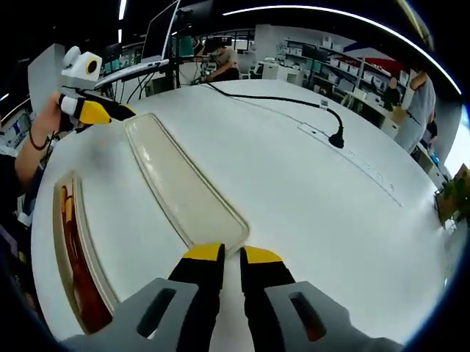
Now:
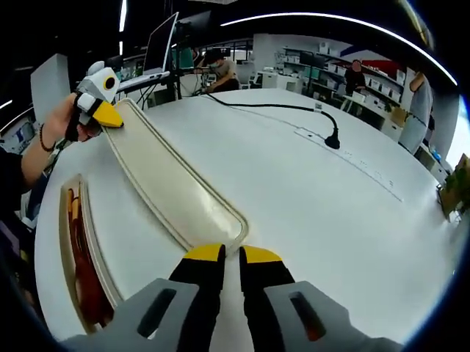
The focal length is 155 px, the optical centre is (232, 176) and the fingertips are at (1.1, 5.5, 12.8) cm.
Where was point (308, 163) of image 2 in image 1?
[312, 163]
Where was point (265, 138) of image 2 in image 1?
[268, 133]
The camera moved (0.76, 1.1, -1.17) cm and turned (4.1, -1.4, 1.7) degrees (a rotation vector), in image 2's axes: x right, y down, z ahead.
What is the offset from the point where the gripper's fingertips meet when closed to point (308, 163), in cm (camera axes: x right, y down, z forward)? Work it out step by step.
Same point in image 1: (312, 163)
Lens distortion: small
Corrected for the turn = (312, 163) rotated by (-4.1, 1.4, -1.7) degrees = (316, 172)
Parallax in y = 172 - 163 = 9 px, too small to triangulate
Estimated depth ≈ 22.7 cm
Right of the camera ≈ 12.0 cm
Down from the camera ≈ -2.0 cm
Offset = (right, down, depth) - fingertips = (12.0, -2.0, 22.7) - (1.1, 5.5, 12.8) = (10.9, -7.5, 9.9) cm
Between the fingers? no
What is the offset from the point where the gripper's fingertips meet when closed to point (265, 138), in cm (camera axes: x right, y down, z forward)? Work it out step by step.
Same point in image 1: (268, 133)
Lens distortion: small
Corrected for the turn = (268, 133) rotated by (-4.1, 1.4, -1.7) degrees = (270, 143)
Parallax in x = 270 - 265 = 5 px, too small to triangulate
Estimated depth ≈ 28.6 cm
Right of the camera ≈ 6.2 cm
Down from the camera ≈ -7.3 cm
Offset = (right, down, depth) - fingertips = (6.2, -7.3, 28.6) - (1.1, 5.5, 12.8) = (5.1, -12.8, 15.8) cm
Between the fingers? no
